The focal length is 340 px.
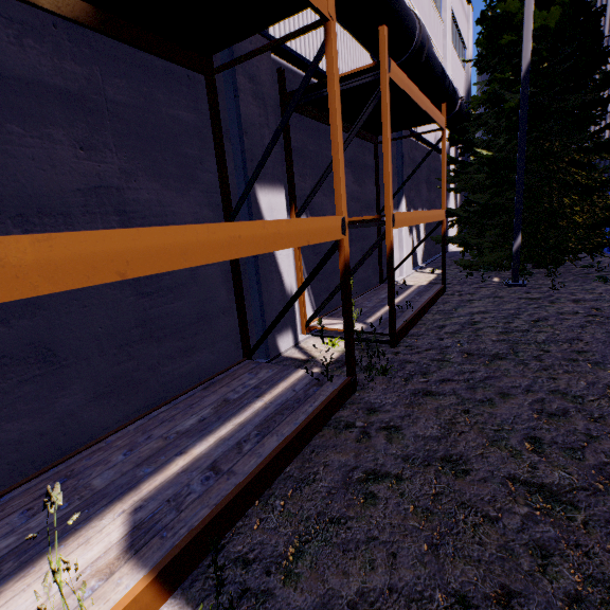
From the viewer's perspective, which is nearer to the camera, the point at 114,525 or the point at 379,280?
the point at 114,525

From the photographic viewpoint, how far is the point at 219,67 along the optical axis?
4.31 meters

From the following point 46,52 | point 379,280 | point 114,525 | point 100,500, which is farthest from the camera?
point 379,280

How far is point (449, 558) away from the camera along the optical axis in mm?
2225

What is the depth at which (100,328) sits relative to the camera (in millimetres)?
3547

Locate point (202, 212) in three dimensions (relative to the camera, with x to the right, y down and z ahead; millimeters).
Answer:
(-1395, -1269, 4607)

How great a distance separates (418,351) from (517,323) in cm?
239

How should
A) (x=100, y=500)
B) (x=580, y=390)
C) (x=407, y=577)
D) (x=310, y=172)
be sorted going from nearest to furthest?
1. (x=407, y=577)
2. (x=100, y=500)
3. (x=580, y=390)
4. (x=310, y=172)

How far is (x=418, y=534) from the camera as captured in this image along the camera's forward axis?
7.91 ft

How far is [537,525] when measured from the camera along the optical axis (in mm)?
2396

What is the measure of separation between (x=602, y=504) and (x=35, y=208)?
17.0 ft

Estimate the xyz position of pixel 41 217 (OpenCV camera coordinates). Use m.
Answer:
(-2.39, -0.80, 3.06)

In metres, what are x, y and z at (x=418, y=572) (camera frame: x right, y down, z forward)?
(0.72, 1.69, 2.16)

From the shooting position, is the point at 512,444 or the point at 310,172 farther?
the point at 310,172

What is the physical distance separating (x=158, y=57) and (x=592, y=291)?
32.9 ft

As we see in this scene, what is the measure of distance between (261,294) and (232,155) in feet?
7.02

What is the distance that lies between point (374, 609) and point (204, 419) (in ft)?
7.72

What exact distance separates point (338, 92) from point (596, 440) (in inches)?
170

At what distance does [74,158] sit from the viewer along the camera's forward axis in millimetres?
3263

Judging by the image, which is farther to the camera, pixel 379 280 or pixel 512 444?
pixel 379 280

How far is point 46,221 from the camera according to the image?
3.09 metres

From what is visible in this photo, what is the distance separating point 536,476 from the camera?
9.29 ft

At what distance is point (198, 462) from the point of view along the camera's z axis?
120 inches
